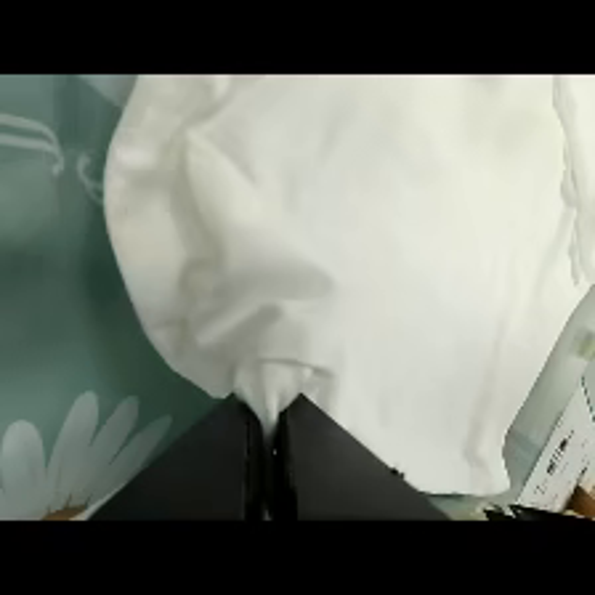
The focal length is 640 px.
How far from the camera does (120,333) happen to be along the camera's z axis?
0.664ft

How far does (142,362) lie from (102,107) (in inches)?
3.38

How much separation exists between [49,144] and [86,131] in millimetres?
11

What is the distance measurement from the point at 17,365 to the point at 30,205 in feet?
0.152

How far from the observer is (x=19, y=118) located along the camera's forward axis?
0.495ft

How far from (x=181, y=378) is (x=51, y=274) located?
73 mm

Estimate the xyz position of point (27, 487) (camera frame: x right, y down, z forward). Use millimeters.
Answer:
(-78, 56, 199)

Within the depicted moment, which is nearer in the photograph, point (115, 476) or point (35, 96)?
point (35, 96)

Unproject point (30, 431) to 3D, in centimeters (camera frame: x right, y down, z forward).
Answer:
(-7.4, 3.7, 19.1)

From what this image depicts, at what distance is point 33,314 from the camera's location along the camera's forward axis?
0.577 ft

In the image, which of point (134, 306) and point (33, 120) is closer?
point (33, 120)

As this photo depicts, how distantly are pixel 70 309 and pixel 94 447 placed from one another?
0.055m

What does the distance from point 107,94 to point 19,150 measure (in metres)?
0.028

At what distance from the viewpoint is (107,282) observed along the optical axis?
0.190m

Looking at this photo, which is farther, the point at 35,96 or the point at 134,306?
the point at 134,306

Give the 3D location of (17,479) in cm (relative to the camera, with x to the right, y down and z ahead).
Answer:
(-7.9, 5.2, 19.4)

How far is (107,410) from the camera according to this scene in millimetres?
211

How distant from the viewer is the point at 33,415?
189 millimetres

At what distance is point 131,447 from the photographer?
0.744 ft

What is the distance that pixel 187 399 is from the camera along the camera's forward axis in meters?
0.240

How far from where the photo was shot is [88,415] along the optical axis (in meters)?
0.207
